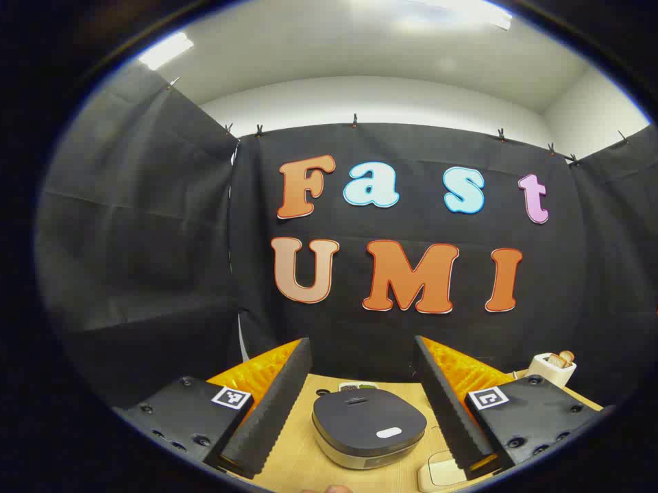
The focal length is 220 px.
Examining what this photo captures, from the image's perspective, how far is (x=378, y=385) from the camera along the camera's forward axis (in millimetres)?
715

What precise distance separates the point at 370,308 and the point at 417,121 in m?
1.08

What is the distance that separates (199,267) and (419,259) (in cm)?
88.8

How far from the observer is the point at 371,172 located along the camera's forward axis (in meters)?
0.88

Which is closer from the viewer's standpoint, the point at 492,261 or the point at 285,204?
the point at 492,261

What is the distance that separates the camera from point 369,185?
2.849 feet

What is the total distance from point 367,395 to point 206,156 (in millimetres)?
1179

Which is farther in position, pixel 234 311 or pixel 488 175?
pixel 234 311

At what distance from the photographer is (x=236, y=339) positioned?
3.089ft

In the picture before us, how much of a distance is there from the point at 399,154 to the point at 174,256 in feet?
3.38

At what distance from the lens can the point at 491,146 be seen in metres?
0.73

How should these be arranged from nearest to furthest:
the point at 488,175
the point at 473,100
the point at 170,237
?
1. the point at 170,237
2. the point at 488,175
3. the point at 473,100

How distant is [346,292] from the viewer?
0.85m

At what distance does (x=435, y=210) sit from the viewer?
2.568 feet

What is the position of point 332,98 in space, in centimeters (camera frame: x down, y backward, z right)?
(-97.0, -100.0, -1.9)

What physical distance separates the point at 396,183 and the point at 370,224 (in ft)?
0.76

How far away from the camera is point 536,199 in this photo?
2.111 feet

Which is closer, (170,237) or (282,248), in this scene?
(170,237)

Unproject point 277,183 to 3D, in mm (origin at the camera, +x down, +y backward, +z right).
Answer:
(-339, -982, -252)

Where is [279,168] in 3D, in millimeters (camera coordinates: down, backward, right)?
(-427, -990, -251)

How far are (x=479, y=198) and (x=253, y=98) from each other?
153.2 centimetres

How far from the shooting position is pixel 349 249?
2.817ft

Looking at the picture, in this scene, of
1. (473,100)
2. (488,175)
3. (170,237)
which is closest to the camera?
(170,237)
